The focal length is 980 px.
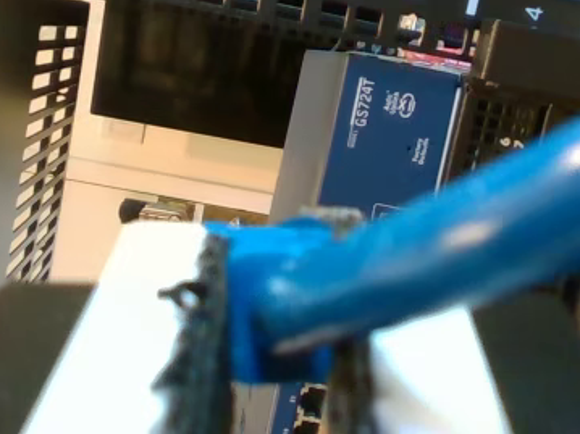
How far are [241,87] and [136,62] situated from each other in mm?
291

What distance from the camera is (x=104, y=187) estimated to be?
2.83 metres

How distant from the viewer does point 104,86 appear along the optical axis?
2.71 metres

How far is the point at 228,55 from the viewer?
269.7 centimetres

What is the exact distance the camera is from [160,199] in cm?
283.6

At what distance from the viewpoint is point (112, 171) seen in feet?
9.23

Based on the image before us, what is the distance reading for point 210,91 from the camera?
2.72 m

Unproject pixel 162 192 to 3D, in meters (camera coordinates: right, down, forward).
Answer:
(-0.366, -0.069, 2.833)

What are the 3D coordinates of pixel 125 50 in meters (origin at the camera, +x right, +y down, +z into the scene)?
(-0.445, -0.449, 2.689)

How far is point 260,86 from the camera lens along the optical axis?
2.72 meters

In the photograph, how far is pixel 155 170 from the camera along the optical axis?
2813mm

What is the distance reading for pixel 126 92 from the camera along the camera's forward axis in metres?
2.71

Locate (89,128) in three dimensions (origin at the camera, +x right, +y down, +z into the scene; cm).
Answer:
(-55.9, -24.8, 277.4)
